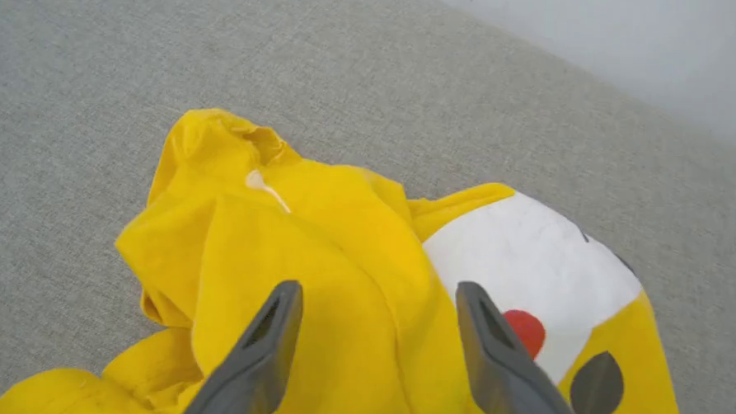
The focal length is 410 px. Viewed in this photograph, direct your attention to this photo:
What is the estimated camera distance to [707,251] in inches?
8.93

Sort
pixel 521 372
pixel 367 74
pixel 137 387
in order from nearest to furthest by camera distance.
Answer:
pixel 521 372 → pixel 137 387 → pixel 367 74

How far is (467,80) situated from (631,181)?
0.12m

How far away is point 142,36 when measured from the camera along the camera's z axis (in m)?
0.23

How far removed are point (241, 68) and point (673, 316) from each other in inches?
10.45

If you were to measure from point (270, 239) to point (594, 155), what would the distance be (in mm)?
210

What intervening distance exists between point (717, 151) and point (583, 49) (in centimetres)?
16.6

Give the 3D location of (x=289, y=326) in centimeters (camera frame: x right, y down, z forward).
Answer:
(-1.8, 2.8, 9.4)

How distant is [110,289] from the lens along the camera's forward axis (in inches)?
6.52

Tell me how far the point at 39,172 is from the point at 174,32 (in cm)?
10.5

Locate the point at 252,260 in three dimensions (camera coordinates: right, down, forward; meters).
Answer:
(-0.035, 0.016, 0.124)

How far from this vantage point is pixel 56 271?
166 mm

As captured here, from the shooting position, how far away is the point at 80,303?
162 millimetres

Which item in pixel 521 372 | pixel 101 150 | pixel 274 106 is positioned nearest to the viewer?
pixel 521 372

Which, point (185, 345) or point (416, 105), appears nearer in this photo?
point (185, 345)

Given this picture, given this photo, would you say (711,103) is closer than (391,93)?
No

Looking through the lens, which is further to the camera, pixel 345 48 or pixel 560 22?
pixel 560 22

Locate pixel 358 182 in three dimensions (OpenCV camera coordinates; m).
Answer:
(-0.004, -0.009, 0.151)

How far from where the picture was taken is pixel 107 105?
20.6cm

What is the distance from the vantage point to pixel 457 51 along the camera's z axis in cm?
27.5

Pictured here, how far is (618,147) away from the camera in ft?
0.84

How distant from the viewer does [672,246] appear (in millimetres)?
223

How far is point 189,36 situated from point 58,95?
0.07 meters
